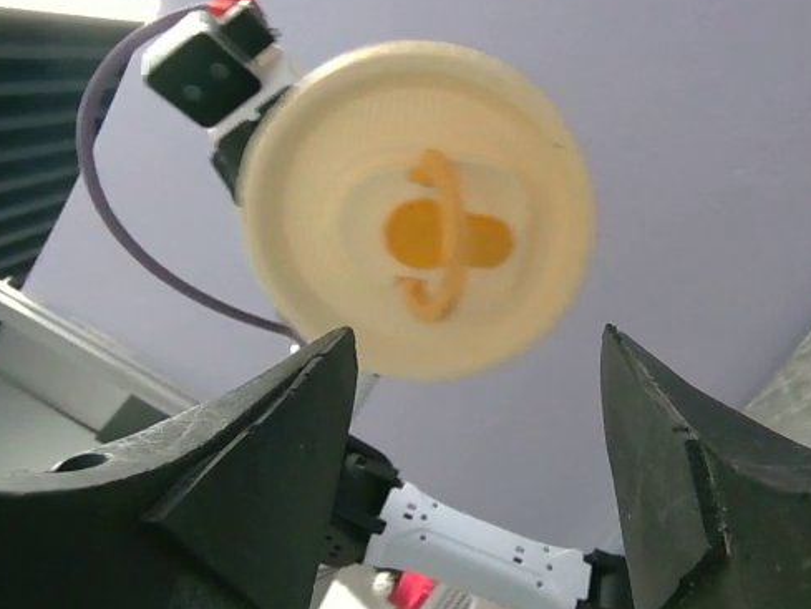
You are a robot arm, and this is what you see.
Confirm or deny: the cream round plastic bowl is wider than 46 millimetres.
yes
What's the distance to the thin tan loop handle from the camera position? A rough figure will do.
204 millimetres
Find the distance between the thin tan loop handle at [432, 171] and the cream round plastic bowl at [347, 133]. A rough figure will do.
29 millimetres
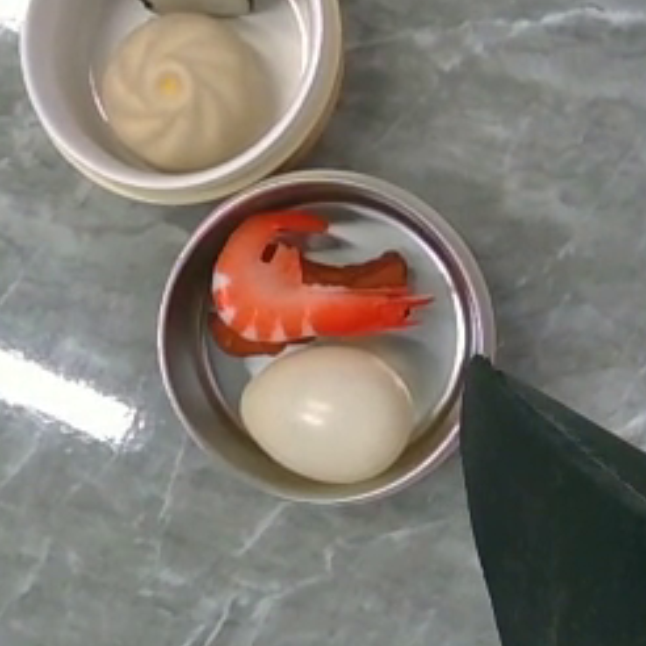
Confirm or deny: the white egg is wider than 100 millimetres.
no
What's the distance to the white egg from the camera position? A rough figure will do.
355 millimetres
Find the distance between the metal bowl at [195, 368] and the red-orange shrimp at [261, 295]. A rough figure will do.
46 millimetres
